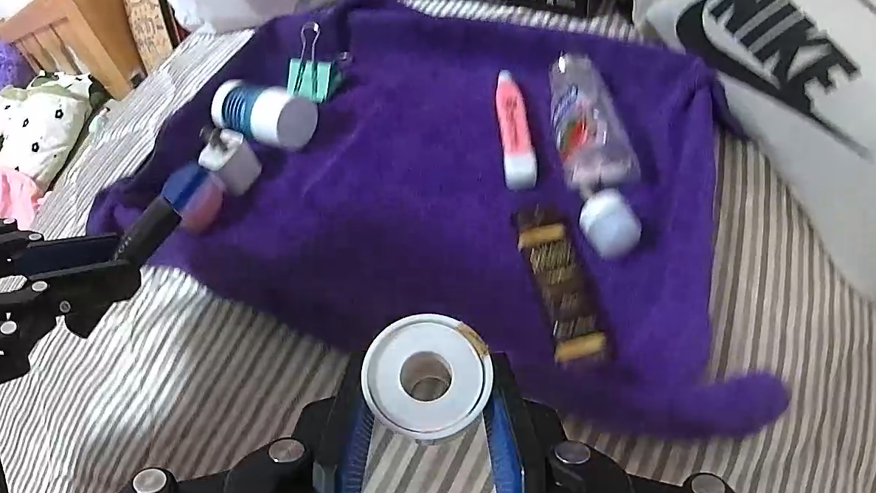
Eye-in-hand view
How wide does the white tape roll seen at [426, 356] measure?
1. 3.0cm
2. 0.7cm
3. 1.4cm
1.
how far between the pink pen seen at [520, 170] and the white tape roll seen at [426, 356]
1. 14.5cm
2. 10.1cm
1.
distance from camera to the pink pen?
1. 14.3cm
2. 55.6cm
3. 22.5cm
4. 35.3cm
3.
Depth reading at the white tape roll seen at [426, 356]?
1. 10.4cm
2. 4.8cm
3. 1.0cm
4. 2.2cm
1.
